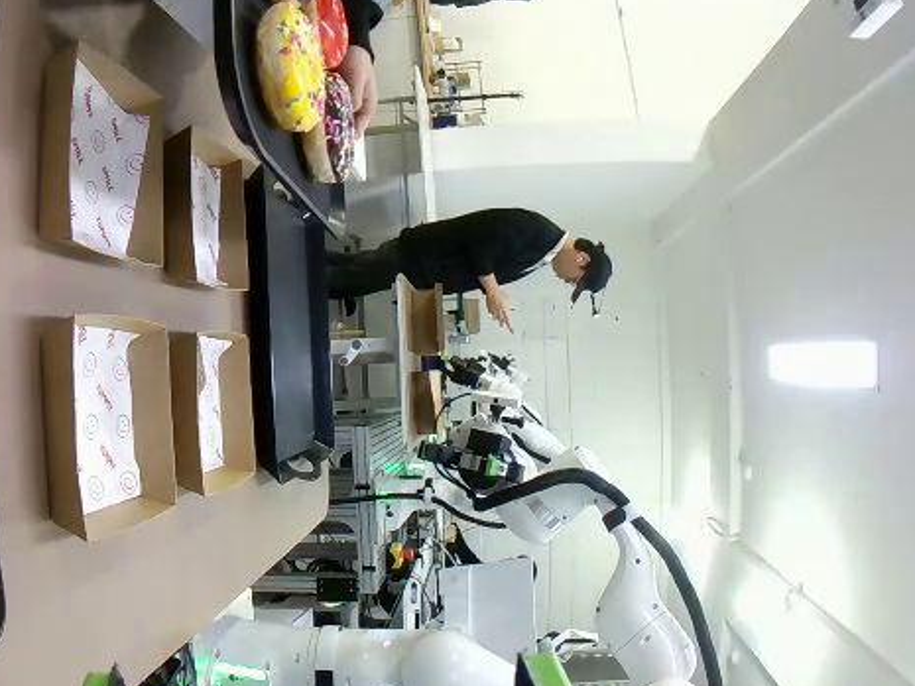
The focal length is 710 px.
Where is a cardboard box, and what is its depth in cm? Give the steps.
Location: (150, 348)
Endpoints: (103, 316), (114, 533)
Span in the image = sqrt((114 - 103)^2 + (533 - 316)^2) = 217 px
Physical span: about 15.3 cm
Distance from the camera = focal length * physical span / span in the image = 710 * 15.3 / 217 = 50.1 cm
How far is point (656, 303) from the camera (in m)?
4.406
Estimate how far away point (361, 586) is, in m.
2.582
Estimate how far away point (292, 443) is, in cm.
94.2
